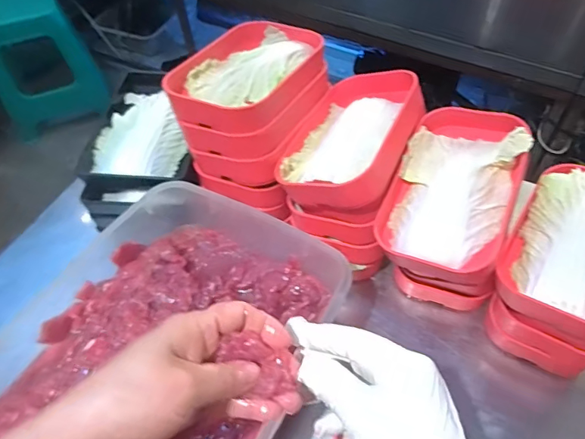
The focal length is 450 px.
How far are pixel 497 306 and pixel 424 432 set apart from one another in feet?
0.943

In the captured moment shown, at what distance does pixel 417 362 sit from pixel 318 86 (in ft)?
1.183

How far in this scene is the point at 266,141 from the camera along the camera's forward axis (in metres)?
0.488

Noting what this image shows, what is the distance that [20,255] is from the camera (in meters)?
0.630

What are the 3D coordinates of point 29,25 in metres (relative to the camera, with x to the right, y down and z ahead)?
(-0.850, -0.637, 1.559)

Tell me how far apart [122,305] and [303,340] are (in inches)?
9.43

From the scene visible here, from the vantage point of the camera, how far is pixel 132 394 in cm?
25.5

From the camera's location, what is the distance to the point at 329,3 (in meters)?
2.043

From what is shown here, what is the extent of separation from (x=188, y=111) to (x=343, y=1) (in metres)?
1.823

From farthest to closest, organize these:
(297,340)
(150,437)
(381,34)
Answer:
1. (381,34)
2. (297,340)
3. (150,437)

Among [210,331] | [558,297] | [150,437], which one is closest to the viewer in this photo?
[150,437]

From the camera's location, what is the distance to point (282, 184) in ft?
1.626

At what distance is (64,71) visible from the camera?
1888mm

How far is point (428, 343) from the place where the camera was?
20.52 inches

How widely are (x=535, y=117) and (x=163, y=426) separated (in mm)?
1249

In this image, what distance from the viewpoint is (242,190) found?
0.541m

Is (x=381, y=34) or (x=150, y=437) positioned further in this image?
(x=381, y=34)

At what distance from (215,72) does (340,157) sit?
0.189 metres

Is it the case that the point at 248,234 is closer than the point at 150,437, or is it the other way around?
the point at 150,437

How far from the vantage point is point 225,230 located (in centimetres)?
55.1

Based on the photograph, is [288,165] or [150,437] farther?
[288,165]

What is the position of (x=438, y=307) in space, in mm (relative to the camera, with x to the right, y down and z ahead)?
(180, 108, 548)

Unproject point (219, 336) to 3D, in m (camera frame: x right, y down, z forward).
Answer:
(-0.046, 0.075, 0.304)
